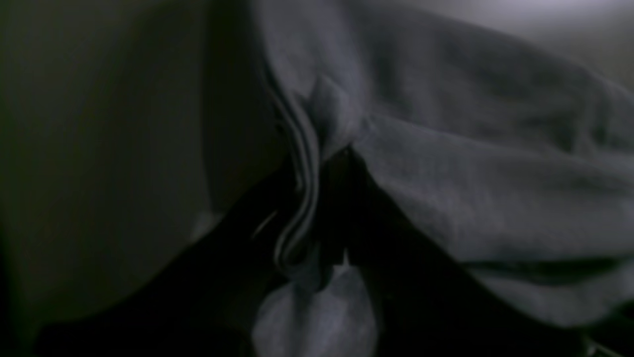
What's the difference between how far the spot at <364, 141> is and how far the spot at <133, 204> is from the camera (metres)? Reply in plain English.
0.025 m, approximately.
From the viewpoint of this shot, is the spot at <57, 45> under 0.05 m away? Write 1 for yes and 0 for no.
0
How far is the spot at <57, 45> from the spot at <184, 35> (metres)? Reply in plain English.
0.037 m
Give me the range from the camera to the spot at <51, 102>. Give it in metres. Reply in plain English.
About 0.084 m from the camera.
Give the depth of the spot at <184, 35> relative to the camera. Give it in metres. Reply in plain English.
Close to 0.095 m.
